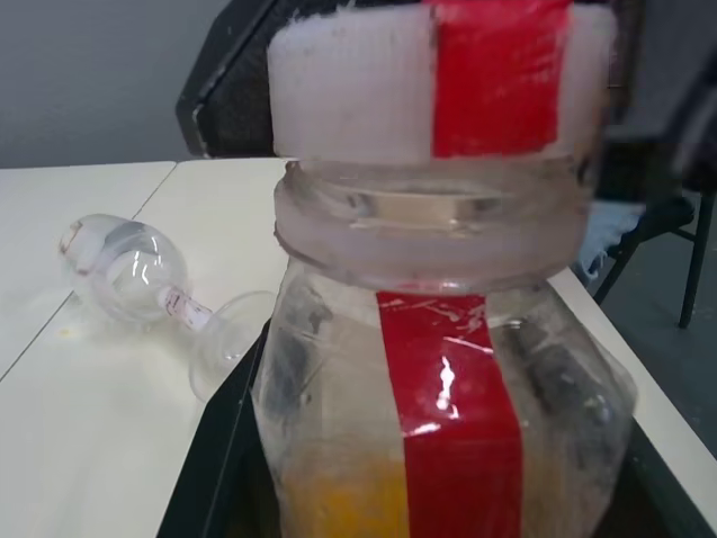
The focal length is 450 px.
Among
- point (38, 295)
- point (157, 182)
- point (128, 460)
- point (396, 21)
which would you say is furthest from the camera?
point (157, 182)

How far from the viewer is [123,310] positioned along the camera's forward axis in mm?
289

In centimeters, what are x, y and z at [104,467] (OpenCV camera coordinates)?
(-13.3, 10.4, 23.0)

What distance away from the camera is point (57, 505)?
214 millimetres

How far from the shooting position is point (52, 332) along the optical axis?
319 millimetres

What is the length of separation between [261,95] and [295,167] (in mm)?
11

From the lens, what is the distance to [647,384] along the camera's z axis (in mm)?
266

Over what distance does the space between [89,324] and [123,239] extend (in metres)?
0.079

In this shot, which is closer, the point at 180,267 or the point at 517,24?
the point at 517,24

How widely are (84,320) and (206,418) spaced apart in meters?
0.319

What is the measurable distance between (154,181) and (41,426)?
1.200 ft

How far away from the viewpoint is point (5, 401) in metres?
0.270

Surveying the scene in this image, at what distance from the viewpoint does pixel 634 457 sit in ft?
0.209

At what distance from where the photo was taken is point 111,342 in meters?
0.307

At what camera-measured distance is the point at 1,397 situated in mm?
272

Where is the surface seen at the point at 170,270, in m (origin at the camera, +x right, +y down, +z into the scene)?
(-0.128, 0.001, 0.302)

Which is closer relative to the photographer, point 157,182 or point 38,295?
point 38,295
